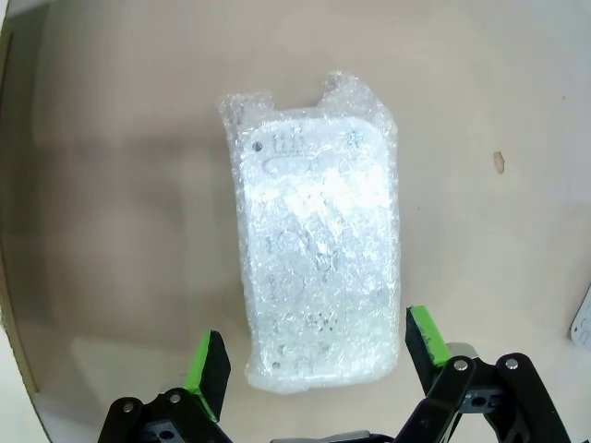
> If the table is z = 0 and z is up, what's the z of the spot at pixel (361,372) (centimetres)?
Its height is 5.2 centimetres.
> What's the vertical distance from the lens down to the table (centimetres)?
It's 20.6 centimetres up.
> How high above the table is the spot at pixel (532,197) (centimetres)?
It's 0.0 centimetres up.
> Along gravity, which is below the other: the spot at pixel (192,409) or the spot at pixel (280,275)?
The spot at pixel (280,275) is lower.
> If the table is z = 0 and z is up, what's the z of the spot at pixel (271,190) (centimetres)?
Its height is 5.2 centimetres.
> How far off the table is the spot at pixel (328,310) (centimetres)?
Its height is 5.3 centimetres.
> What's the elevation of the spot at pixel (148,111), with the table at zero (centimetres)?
It's 0.0 centimetres up.
